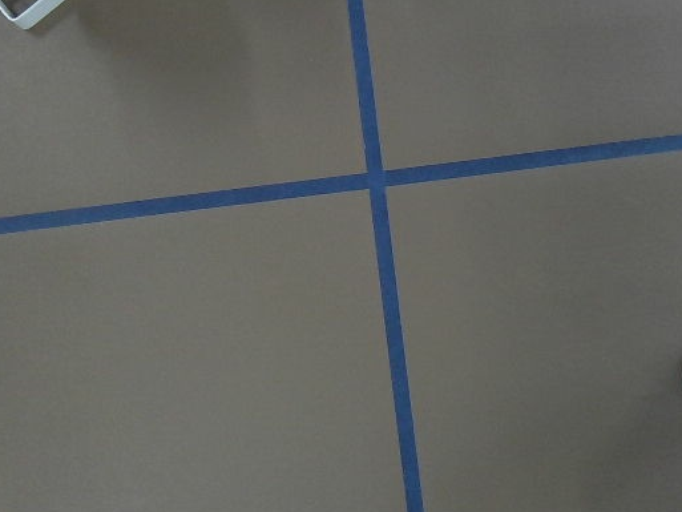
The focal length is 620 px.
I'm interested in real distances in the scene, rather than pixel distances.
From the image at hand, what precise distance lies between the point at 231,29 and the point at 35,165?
0.15m

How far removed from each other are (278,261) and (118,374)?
120 mm

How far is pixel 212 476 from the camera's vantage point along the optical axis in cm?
38.3

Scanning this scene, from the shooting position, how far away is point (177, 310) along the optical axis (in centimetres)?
38.5

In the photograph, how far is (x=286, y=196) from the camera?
1.256 ft

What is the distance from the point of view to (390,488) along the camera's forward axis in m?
0.38

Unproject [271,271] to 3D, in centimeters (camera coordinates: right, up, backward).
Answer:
(-4.2, -1.0, -38.3)

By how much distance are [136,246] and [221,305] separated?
0.06 m

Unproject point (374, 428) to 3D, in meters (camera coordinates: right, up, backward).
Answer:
(0.020, -0.106, -0.379)

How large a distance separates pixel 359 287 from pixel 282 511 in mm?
145

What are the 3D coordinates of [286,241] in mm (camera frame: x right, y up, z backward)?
(-33, 9, -383)

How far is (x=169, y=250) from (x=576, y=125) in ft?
0.86

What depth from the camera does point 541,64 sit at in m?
0.38

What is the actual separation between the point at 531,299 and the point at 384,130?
0.14m

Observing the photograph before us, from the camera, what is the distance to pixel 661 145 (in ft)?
1.22

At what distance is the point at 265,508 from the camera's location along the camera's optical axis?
1.252 feet

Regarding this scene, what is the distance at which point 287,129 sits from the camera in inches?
15.08

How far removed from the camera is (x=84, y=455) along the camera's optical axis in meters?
0.39
